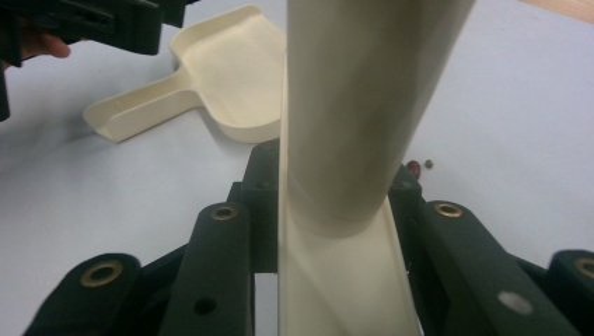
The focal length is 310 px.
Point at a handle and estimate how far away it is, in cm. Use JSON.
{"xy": [125, 115], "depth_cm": 21.6}
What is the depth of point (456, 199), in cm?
16.4
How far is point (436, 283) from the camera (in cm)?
6.4
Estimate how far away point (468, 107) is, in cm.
20.6
